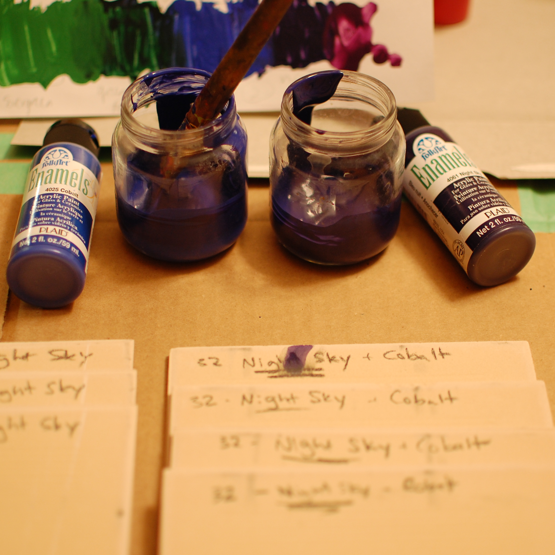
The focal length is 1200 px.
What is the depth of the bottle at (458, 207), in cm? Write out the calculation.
Opposite edges: (398, 109), (522, 269)
Physical span ≈ 9.6 cm
Span in the image = √((522 − 398)² + (269 − 109)²) = 202 px
Distance = focal length × physical span ÷ span in the image = 1200 × 9.6 ÷ 202 = 57.0 cm
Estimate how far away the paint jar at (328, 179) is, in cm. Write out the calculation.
Opposite edges: (337, 70), (337, 265)
Physical span ≈ 9.0 cm
Span in the image = 265 − 70 = 195 px
Distance = focal length × physical span ÷ span in the image = 1200 × 9.0 ÷ 195 = 55.4 cm
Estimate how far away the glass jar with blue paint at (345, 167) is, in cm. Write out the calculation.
Opposite edges: (336, 69), (336, 265)
Physical span ≈ 9.0 cm
Span in the image = 265 − 69 = 196 px
Distance = focal length × physical span ÷ span in the image = 1200 × 9.0 ÷ 196 = 55.1 cm
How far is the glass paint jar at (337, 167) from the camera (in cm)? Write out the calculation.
Opposite edges: (337, 69), (337, 264)
Physical span ≈ 8.9 cm
Span in the image = 264 − 69 = 195 px
Distance = focal length × physical span ÷ span in the image = 1200 × 8.9 ÷ 195 = 54.8 cm
